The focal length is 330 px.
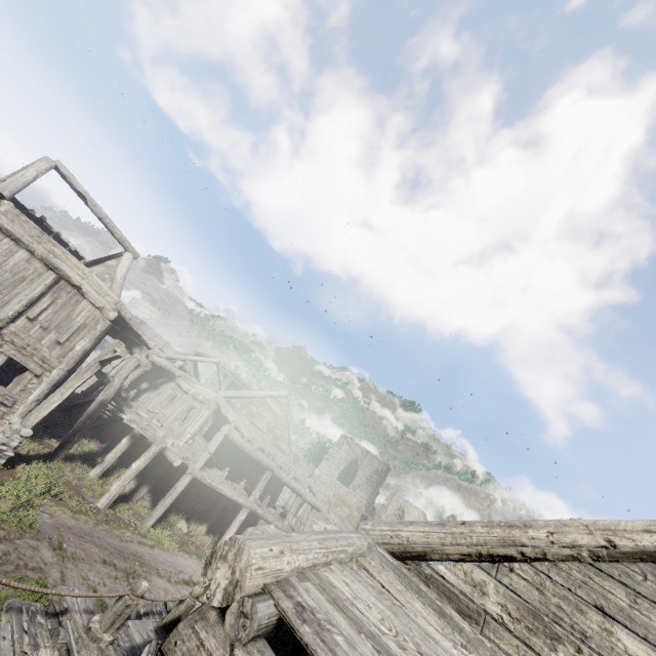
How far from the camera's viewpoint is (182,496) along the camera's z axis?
56.3 feet

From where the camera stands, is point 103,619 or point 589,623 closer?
point 589,623

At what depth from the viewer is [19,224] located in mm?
10609

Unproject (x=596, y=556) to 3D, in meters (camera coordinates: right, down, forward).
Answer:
(2.92, 2.49, 3.58)

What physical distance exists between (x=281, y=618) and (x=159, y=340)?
76.8m

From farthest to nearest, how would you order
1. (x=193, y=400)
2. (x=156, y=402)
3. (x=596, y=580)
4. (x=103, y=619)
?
(x=156, y=402), (x=193, y=400), (x=103, y=619), (x=596, y=580)

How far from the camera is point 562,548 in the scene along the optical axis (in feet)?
12.0

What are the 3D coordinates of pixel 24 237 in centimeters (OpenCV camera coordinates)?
(-990, -296, 1069)

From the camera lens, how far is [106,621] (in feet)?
14.9

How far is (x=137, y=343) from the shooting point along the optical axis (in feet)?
47.8

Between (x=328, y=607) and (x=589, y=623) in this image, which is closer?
(x=328, y=607)

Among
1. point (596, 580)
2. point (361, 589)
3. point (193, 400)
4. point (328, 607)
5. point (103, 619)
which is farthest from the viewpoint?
point (193, 400)

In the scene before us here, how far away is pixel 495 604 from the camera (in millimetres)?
3678

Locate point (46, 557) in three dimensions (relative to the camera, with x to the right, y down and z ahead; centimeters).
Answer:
(-685, 558, 799)

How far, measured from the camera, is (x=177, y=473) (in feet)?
55.0

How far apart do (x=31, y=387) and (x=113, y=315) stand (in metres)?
3.58

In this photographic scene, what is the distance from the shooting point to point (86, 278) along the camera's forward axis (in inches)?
484

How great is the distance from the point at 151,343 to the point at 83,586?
879 centimetres

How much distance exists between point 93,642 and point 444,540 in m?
4.82

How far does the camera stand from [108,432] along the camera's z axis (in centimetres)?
1945

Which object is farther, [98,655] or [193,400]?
[193,400]

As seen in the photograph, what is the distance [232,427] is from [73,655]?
12.5 meters

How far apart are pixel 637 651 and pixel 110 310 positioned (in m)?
15.6
